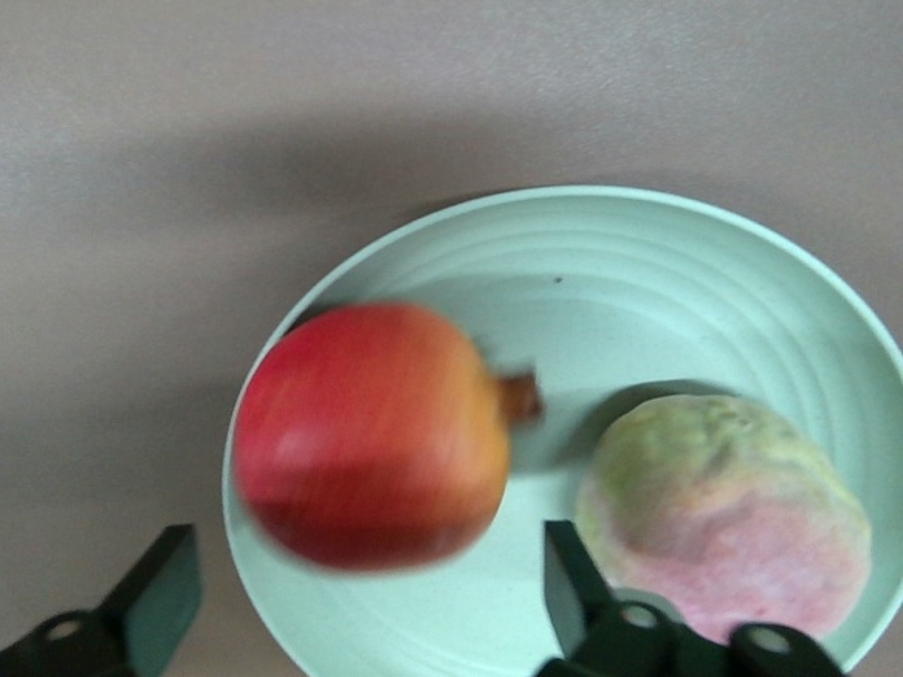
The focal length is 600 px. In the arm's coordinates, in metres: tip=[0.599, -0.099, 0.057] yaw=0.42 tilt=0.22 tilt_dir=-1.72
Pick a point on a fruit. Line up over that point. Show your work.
Fruit: pixel (370, 442)
Where the gripper would land: (373, 531)
Offset right in the image ≈ 0.000 m
Offset up in the image ≈ 0.026 m
Image right, in the arm's axes = (cos(yaw), sin(yaw)) = (cos(0.42), sin(0.42)) = (0.913, 0.408)
Image up, in the arm's axes = (-sin(yaw), cos(yaw)) = (-0.408, 0.913)
Move = offset right × image right + offset up × image up = 0.000 × (0.913, 0.408) + 0.026 × (-0.408, 0.913) = (-0.011, 0.024) m
New position = tip + move = (0.599, -0.099) + (-0.011, 0.024) = (0.588, -0.075) m
Distance to move = √((-0.011)² + 0.024²) = 0.026 m
Lined up already (within 0.02 m)? 0.026 ≥ 0.02, so no
